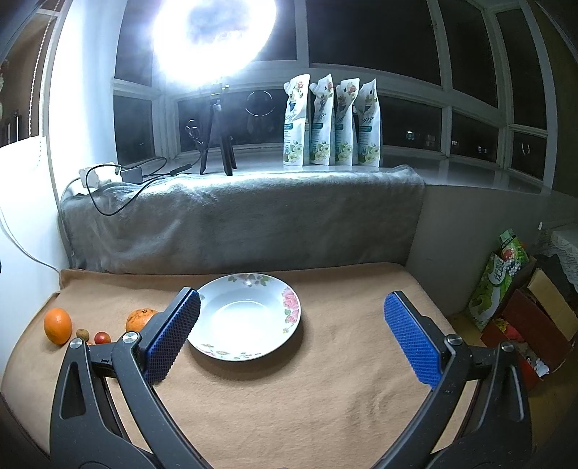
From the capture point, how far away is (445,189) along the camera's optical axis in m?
0.37

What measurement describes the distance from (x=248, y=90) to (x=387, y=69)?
744 millimetres

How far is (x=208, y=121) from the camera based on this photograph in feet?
1.33

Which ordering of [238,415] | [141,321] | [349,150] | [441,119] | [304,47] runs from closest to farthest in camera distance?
1. [238,415]
2. [141,321]
3. [349,150]
4. [304,47]
5. [441,119]

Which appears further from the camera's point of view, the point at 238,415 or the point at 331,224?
the point at 331,224

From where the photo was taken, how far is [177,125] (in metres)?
0.97

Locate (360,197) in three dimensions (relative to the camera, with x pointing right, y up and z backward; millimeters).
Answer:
(119, 51, -365)

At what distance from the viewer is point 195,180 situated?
356 millimetres

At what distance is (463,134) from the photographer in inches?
39.91

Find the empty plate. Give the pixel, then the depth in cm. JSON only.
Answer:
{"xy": [289, 318], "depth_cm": 29.7}

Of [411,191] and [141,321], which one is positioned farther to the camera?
[411,191]

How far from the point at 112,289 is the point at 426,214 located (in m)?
0.68

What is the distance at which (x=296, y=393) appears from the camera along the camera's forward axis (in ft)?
0.68

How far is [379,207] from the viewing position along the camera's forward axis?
0.37 meters

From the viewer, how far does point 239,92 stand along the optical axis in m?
0.94

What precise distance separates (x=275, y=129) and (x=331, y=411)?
1125 millimetres

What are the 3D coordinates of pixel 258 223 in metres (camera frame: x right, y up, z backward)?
(-0.053, 0.007, -0.369)

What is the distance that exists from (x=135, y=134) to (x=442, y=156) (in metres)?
1.65
